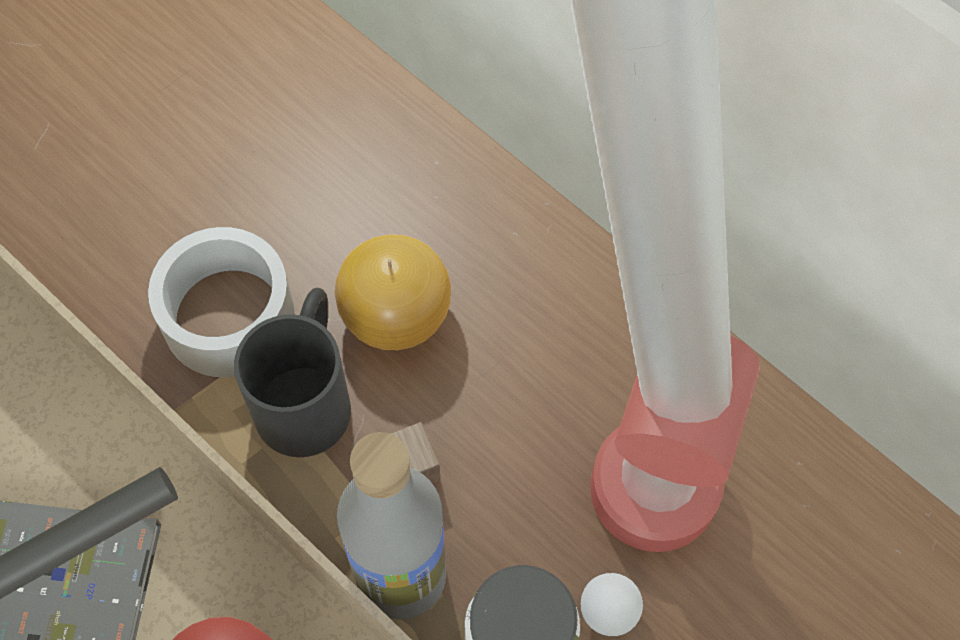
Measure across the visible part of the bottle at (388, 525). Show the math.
Physical size ~ 5.8 cm
Endpoints: (339, 529), (442, 521)
Size in pixels = sqrt((442 - 339)**2 + (529 - 521)**2) = 103 px
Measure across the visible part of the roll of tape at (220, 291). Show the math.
Physical size ~ 9.9 cm
Endpoints: (169, 346), (267, 244)
Size in pixels = sqrt((267 - 169)**2 + (346 - 244)**2) = 141 px
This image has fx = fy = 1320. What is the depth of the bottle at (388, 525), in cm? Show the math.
Depth = focal length * physical size / size in pixels = 1320 * 5.8 / 103 = 74.3 cm
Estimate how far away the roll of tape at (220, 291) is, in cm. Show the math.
Depth = focal length * physical size / size in pixels = 1320 * 9.9 / 141 = 92.7 cm
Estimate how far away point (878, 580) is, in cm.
88.3
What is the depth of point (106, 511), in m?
0.75
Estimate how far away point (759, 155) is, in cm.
100.2
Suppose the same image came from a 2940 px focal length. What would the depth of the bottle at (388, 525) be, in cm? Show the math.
Depth = focal length * physical size / size in pixels = 2940 * 5.8 / 103 = 165.6 cm
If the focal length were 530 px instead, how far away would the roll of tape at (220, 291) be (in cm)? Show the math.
Depth = focal length * physical size / size in pixels = 530 * 9.9 / 141 = 37.2 cm
